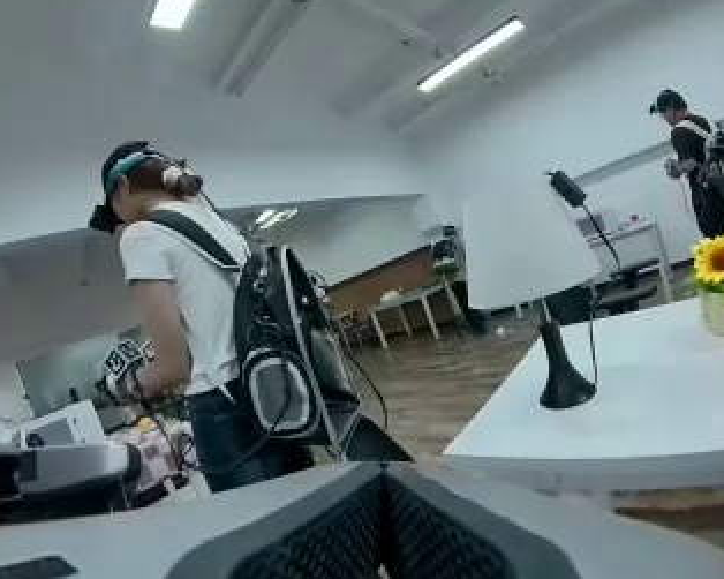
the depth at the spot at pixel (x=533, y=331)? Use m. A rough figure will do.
roughly 3.64 m
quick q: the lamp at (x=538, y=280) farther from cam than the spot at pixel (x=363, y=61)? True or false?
false
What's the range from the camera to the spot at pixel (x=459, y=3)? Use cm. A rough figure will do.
roughly 293 cm
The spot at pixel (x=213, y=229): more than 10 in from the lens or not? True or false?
true
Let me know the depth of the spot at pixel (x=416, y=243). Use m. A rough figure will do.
roughly 5.37 m
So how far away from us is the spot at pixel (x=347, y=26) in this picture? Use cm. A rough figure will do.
roughly 294 cm
